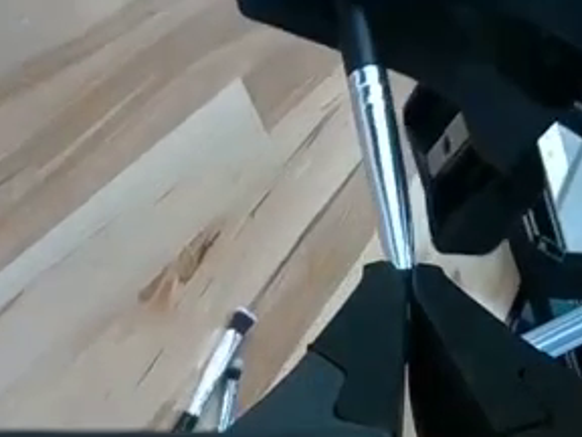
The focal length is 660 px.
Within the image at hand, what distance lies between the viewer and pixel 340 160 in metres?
0.361

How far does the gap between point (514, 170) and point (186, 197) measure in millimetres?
148

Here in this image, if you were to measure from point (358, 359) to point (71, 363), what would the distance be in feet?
0.646

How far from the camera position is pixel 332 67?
0.354 meters

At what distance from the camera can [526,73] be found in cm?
14.6

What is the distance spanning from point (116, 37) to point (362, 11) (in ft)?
0.516

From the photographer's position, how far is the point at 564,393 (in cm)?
6.4

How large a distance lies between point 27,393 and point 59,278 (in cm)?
4.0

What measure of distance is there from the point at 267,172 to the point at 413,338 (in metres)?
0.237

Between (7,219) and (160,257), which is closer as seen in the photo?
(7,219)

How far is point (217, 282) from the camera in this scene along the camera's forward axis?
0.295 meters

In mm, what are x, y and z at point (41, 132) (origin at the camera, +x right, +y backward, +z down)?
(-86, -236, -30)

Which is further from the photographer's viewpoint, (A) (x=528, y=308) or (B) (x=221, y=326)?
(A) (x=528, y=308)

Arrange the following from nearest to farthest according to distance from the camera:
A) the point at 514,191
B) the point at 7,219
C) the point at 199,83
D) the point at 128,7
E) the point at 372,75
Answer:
the point at 372,75
the point at 514,191
the point at 7,219
the point at 128,7
the point at 199,83

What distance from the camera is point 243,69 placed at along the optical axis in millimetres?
305

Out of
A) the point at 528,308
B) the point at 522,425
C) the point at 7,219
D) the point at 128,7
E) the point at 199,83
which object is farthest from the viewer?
the point at 528,308

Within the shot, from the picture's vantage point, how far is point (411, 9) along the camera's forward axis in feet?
0.435

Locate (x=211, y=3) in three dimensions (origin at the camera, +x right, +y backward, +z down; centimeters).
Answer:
(-3.5, -29.0, -9.6)

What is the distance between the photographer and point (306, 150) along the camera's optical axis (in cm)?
33.9

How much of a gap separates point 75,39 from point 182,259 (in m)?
0.097

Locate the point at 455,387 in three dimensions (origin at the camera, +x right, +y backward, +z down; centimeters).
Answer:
(1.8, -7.2, 1.9)

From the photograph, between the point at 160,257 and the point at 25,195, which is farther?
the point at 160,257

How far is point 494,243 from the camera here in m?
0.204
